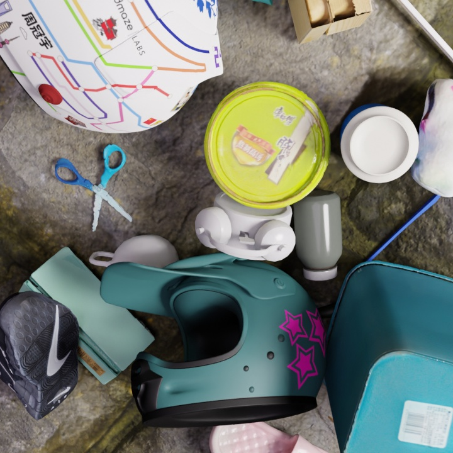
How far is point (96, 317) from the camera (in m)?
0.793
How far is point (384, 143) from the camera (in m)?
0.618
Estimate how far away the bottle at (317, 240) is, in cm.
73.7
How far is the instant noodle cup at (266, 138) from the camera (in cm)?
70.0
